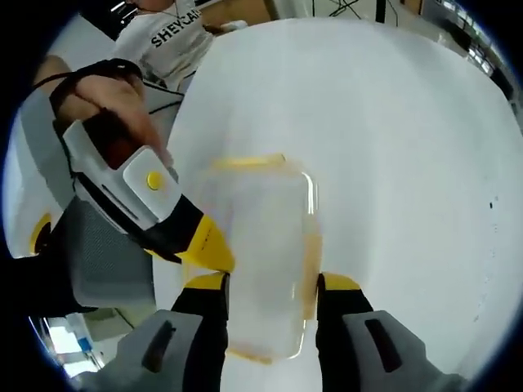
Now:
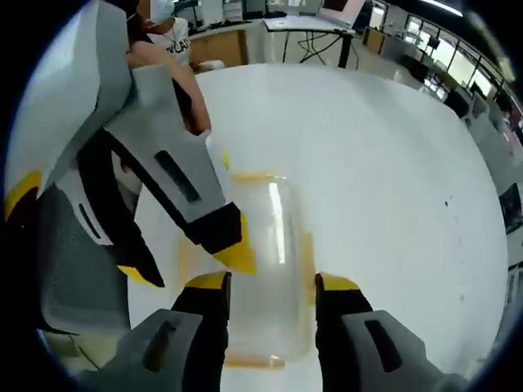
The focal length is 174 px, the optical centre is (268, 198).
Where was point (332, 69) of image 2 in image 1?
[369, 23]
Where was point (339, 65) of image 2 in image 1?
[377, 20]
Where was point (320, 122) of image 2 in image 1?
[357, 83]
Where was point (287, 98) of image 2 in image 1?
[316, 55]
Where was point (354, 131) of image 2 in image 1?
[396, 98]
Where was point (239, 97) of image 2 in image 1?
[262, 57]
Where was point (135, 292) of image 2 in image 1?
[160, 266]
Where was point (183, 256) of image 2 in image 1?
hidden
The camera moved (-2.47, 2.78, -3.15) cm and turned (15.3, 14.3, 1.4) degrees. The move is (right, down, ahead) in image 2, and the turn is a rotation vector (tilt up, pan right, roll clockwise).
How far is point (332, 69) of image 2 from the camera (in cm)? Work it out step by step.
In image 1: (369, 23)
Lens distortion: too large to triangulate
Depth by eye ≈ 41.3 cm
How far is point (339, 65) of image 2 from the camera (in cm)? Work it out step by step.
In image 1: (377, 20)
Lens distortion: too large to triangulate
Depth by eye ≈ 54.6 cm
